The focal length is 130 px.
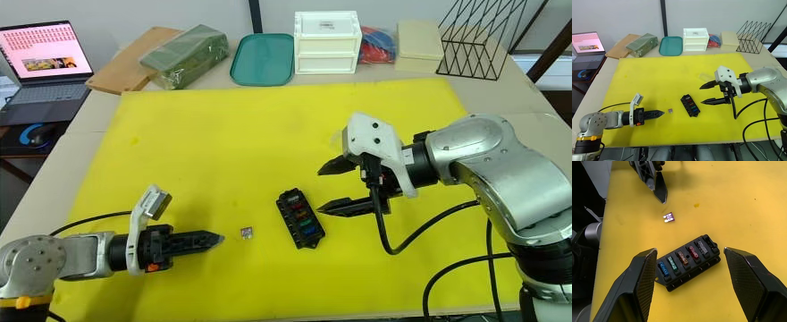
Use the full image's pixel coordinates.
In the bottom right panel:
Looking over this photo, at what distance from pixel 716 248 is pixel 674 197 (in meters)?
0.140

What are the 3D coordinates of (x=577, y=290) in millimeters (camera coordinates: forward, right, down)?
(283, -222, 109)

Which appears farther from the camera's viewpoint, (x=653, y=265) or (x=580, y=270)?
(x=580, y=270)

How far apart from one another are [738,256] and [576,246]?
0.354 meters

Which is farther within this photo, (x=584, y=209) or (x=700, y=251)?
(x=584, y=209)

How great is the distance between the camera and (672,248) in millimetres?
217

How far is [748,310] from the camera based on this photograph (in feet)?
0.236

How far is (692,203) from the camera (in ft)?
0.842

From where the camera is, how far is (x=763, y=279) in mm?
62

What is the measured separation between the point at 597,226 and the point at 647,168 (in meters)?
0.259

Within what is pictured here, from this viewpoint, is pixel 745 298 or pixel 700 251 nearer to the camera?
pixel 745 298

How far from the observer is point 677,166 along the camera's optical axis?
306mm

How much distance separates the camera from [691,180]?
0.934 feet

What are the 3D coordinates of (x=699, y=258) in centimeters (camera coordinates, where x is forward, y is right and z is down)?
(18.2, 2.8, 2.4)

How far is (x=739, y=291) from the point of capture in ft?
0.269

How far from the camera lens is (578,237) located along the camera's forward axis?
35.8cm

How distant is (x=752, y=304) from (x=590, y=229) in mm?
433
